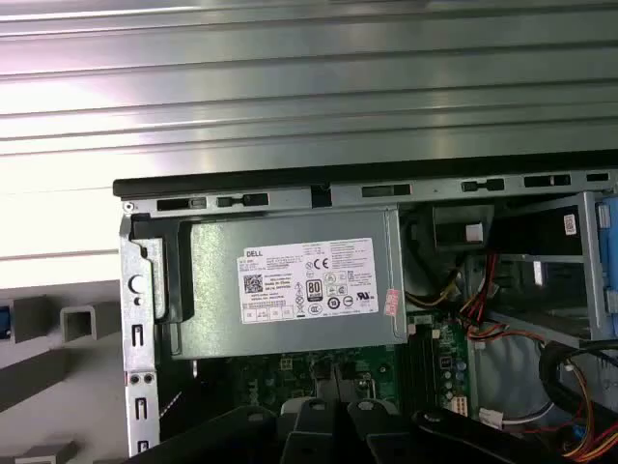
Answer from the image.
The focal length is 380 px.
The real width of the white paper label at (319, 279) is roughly 0.04 m.
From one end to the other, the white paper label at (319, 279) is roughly 0.08 m.
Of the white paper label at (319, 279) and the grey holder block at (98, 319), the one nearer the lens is the white paper label.
